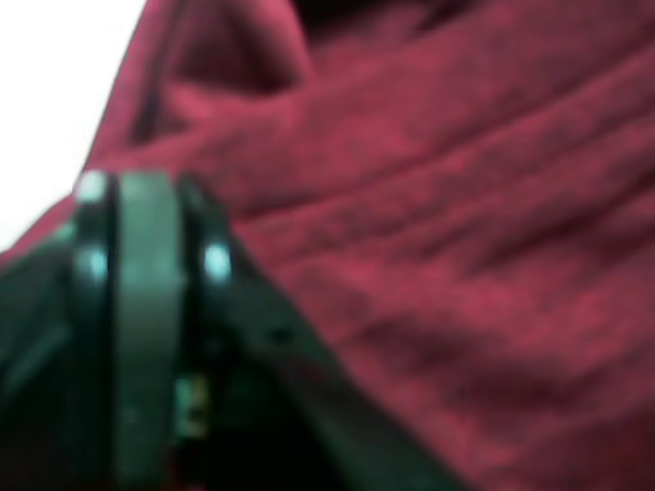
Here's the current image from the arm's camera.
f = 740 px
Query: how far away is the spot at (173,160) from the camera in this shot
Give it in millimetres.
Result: ~119 millimetres
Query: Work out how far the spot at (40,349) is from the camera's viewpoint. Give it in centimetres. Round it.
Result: ~8 centimetres
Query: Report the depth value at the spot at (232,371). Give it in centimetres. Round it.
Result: ~9 centimetres
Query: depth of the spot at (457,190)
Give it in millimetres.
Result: ~123 millimetres
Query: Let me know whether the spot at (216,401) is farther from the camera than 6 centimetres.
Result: yes
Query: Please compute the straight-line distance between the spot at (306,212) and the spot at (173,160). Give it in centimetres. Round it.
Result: ~2 centimetres
